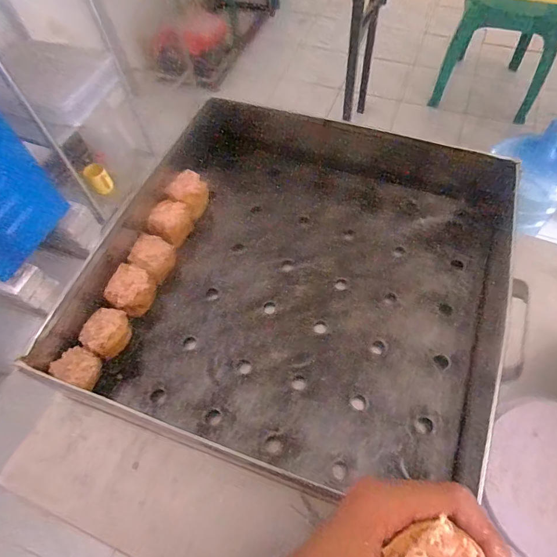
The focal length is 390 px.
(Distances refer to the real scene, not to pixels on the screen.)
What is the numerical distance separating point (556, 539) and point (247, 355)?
0.317m

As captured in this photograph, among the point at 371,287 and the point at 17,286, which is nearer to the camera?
the point at 371,287

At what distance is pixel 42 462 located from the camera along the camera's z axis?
40.5cm

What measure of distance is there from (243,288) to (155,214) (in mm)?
134

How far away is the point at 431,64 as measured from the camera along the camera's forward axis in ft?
6.737

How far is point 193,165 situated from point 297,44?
2.055 metres

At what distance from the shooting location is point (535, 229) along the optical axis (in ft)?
4.059

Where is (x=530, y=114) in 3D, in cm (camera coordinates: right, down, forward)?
(109.5, -70.8, 169.3)

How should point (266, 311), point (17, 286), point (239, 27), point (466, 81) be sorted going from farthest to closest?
point (239, 27) → point (466, 81) → point (17, 286) → point (266, 311)

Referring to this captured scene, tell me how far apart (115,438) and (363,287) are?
31.5 cm

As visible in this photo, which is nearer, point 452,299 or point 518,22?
point 452,299

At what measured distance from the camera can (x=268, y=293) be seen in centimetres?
47.2

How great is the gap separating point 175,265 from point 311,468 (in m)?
0.271

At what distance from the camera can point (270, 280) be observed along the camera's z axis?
480mm

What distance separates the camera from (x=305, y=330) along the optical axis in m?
0.444

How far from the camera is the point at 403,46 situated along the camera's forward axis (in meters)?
2.001

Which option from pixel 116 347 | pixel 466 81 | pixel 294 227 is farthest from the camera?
pixel 466 81

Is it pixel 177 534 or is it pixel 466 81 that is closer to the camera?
pixel 177 534

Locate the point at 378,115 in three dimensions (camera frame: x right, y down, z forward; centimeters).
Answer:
(46.5, -75.0, 182.2)

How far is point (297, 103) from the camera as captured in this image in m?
1.957

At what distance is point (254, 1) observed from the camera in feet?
7.548

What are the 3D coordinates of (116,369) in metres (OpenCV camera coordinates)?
(-0.173, 0.098, 0.423)

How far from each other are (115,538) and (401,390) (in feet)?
1.015
